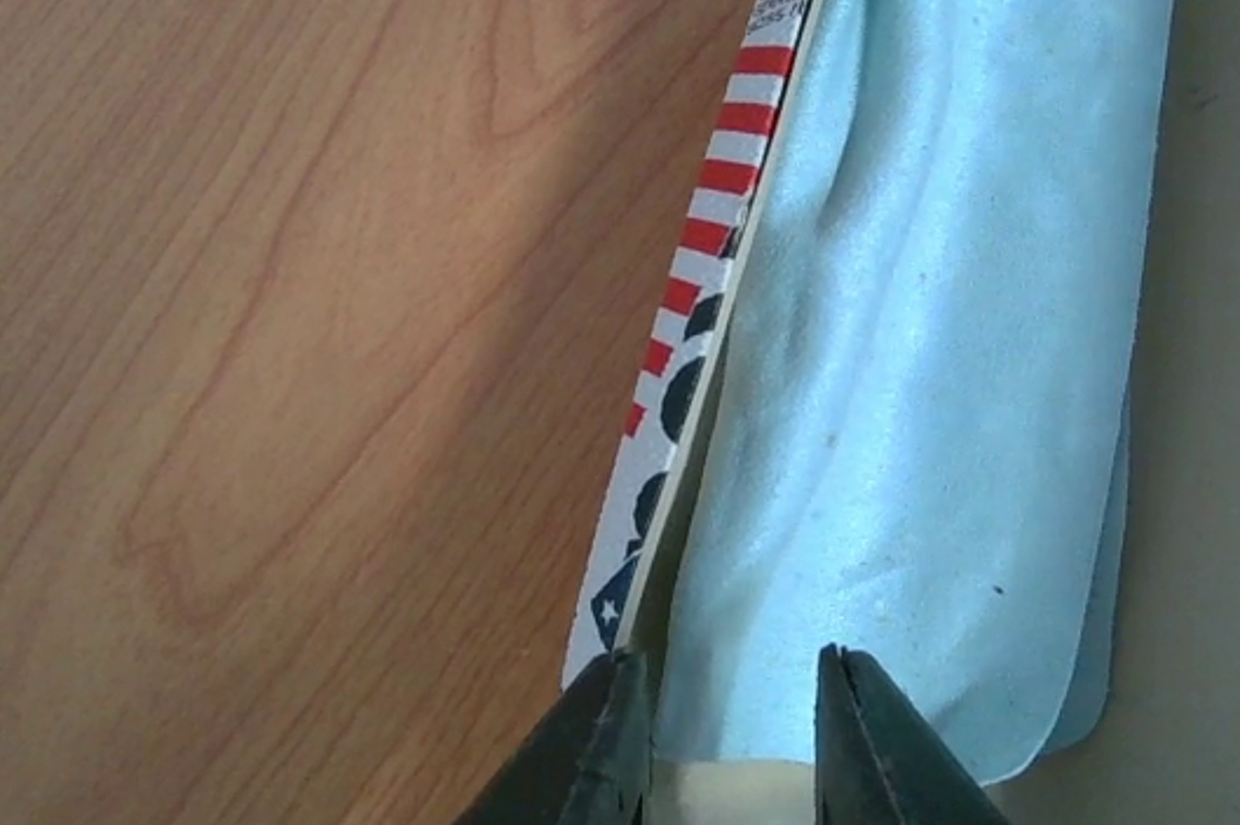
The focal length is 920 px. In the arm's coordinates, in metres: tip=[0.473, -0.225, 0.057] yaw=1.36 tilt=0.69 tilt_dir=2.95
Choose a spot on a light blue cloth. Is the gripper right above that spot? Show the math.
Light blue cloth: at (938, 326)
Where the gripper would land: (732, 707)
Gap right in the image ~ 0.028 m
Gap up in the image ~ 0.047 m
Image right, in the arm's axes = (cos(yaw), sin(yaw)) = (cos(1.36), sin(1.36)) = (0.209, 0.978)
Image up, in the arm's axes = (-sin(yaw), cos(yaw)) = (-0.978, 0.209)
Move = gap right * image right + gap up * image up = 0.028 * (0.209, 0.978) + 0.047 * (-0.978, 0.209) = (-0.040, 0.037) m
Target = tip + move = (0.473, -0.225) + (-0.040, 0.037) = (0.433, -0.188) m
Distance to move = sqrt((-0.040)**2 + 0.037**2) = 0.054 m
Lined up (within 0.02 m)? 0.054 >= 0.02, so no
